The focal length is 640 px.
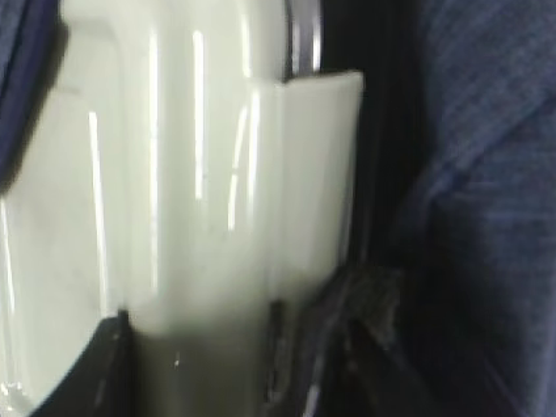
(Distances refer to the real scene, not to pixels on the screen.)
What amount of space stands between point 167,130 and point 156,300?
0.092 feet

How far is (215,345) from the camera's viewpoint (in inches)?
4.07

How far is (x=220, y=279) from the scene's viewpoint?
100mm

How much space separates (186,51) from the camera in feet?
0.309

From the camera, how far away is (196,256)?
100mm

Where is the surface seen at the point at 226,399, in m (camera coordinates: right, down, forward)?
(-0.009, 0.032, 0.106)

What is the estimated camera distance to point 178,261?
10.1 centimetres

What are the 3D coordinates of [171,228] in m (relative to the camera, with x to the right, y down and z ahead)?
(-0.017, 0.003, 0.100)

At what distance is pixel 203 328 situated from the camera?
10.3cm

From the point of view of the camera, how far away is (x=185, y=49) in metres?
0.094

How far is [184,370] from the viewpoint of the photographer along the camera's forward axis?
10.5cm
